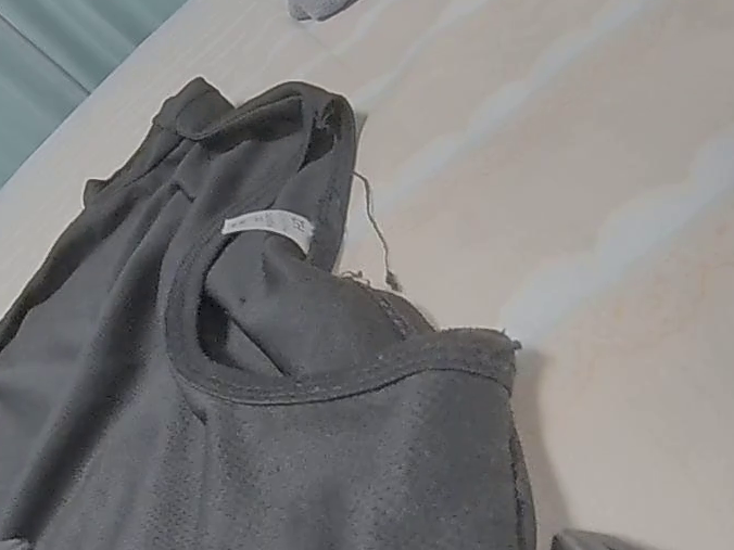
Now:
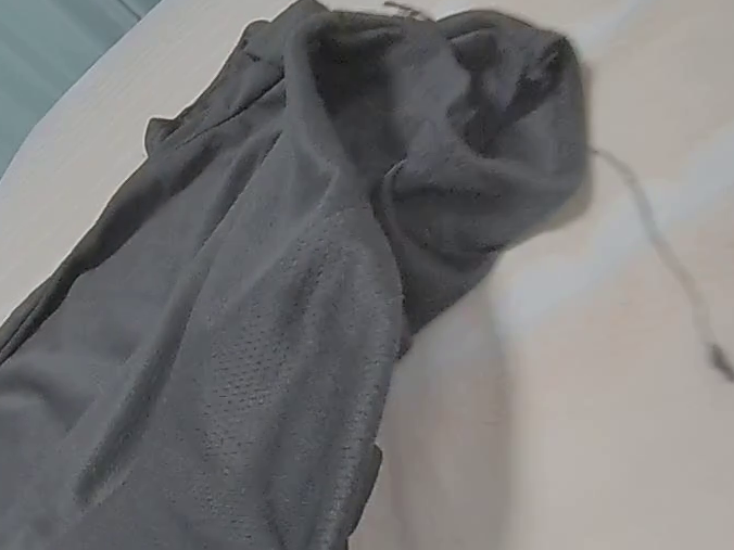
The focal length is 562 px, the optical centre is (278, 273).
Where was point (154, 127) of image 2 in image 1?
[90, 186]
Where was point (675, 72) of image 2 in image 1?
[410, 111]
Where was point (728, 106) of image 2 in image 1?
[432, 129]
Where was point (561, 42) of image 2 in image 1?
[339, 101]
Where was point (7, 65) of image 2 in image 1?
out of view
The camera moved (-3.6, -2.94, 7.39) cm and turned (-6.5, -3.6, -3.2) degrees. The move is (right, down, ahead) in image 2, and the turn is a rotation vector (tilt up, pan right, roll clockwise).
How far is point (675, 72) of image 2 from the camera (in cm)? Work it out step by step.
In image 1: (410, 111)
Lens distortion: too large to triangulate
Depth ≈ 12.4 cm
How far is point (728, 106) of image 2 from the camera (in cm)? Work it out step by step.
In image 1: (432, 129)
Lens distortion: too large to triangulate
Depth ≈ 10.8 cm
